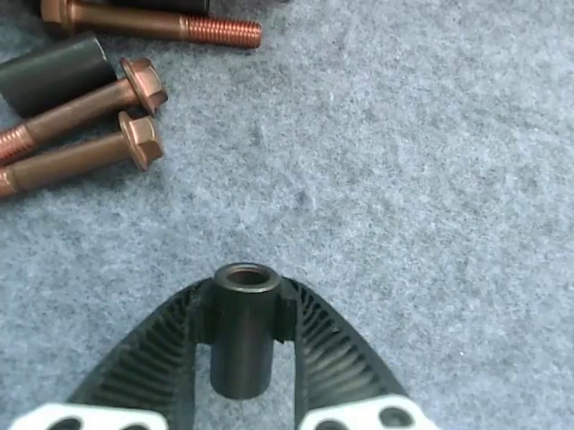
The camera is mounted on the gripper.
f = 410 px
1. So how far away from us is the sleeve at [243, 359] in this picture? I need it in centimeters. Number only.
10.8
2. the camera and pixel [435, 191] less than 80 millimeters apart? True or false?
False.
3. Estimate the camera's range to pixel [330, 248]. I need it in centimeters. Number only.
14.5
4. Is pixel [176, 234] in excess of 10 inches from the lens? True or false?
False.
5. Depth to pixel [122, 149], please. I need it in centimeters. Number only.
13.0
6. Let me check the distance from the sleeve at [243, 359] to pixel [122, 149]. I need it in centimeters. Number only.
7.5
